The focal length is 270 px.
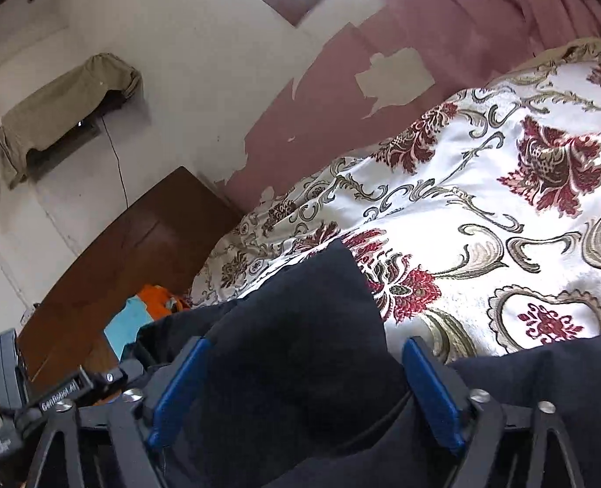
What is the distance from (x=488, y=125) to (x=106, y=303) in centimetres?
119.1

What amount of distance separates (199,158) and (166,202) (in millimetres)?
282

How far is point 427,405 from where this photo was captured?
75mm

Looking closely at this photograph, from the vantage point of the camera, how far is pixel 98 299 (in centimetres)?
80.9

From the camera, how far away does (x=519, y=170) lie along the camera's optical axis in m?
0.20

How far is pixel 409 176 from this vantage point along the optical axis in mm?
405

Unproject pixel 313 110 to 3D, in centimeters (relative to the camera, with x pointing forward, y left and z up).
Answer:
(82.5, -4.0, 44.6)

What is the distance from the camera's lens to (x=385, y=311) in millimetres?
149

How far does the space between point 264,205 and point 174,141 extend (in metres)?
0.71

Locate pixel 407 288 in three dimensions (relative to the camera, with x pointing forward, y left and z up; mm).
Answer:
(154, -64, -26)

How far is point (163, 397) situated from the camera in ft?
0.22

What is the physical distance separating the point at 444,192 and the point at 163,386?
29.3 cm

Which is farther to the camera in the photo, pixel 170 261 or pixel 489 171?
pixel 170 261

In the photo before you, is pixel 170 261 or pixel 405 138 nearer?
pixel 405 138

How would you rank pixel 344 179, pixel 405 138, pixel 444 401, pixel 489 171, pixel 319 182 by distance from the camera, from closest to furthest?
1. pixel 444 401
2. pixel 489 171
3. pixel 405 138
4. pixel 344 179
5. pixel 319 182

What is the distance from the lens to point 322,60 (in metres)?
0.69

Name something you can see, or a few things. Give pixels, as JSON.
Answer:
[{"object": "black garment", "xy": [302, 344]}]

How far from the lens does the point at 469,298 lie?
0.421ft
